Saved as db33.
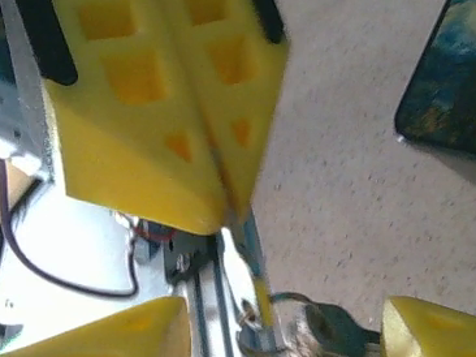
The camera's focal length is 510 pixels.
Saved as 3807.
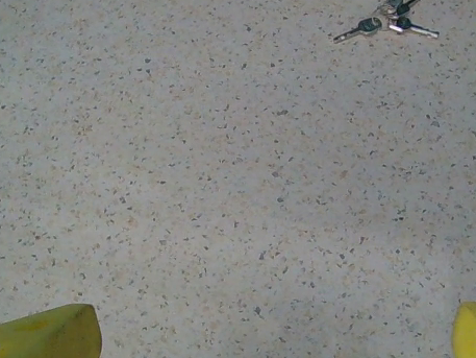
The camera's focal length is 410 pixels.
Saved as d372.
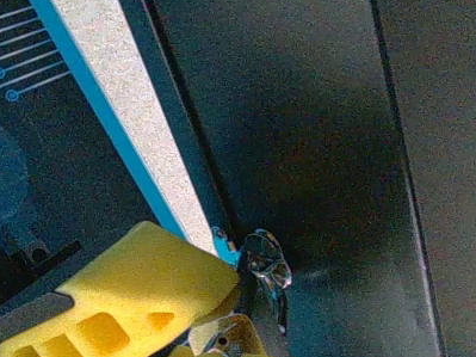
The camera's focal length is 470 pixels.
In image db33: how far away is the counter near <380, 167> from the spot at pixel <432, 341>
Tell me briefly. Close to 0.31 m.
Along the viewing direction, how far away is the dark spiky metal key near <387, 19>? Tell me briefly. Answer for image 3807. I'd estimate 0.29 m.
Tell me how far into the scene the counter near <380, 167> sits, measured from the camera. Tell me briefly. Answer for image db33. About 0.37 m from the camera.
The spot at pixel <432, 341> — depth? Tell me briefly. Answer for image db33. It's about 0.07 m away.
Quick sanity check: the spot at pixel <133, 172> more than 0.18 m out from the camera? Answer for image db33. no
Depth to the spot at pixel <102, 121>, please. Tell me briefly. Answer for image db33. It's roughly 0.09 m from the lens.
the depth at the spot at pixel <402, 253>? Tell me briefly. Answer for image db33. That's 0.33 m.
